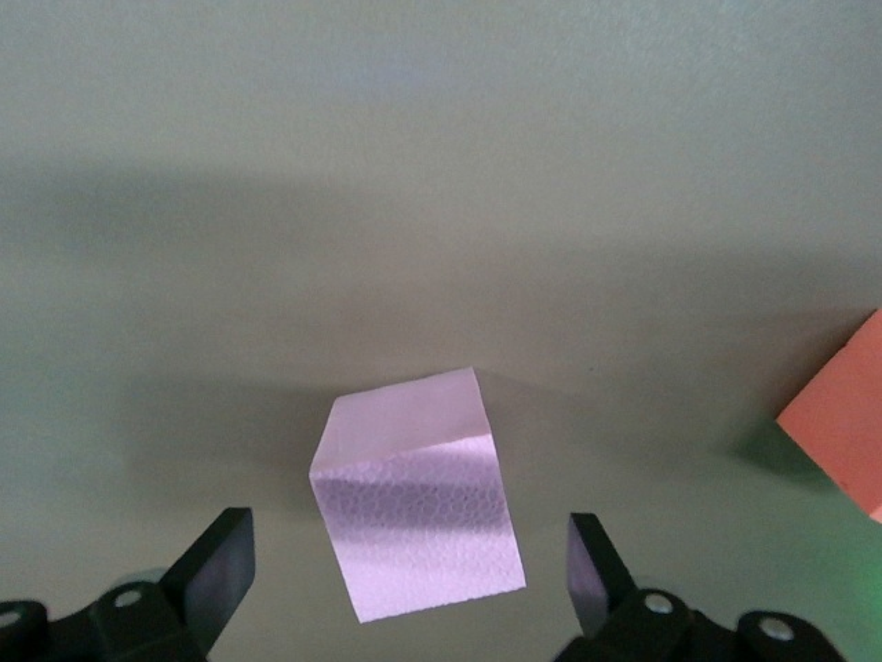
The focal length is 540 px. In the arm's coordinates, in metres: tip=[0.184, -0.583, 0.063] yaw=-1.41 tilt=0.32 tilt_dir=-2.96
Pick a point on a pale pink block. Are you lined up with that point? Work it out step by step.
Pale pink block: at (405, 479)
Where the gripper would land: (412, 530)
Offset right in the picture ~ -0.001 m
Offset up in the picture ~ 0.018 m
Picture right, in the arm's axes = (cos(yaw), sin(yaw)) = (cos(-1.41), sin(-1.41)) = (0.160, -0.987)
Picture up, in the arm's axes = (-sin(yaw), cos(yaw)) = (0.987, 0.160)
Move = offset right * picture right + offset up * picture up = -0.001 * (0.160, -0.987) + 0.018 * (0.987, 0.160) = (0.018, 0.004) m
Goal = tip + move = (0.184, -0.583) + (0.018, 0.004) = (0.202, -0.579) m
Distance to move = sqrt(0.018**2 + 0.004**2) = 0.018 m
Lined up (within 0.02 m)? 0.018 < 0.02, so yes
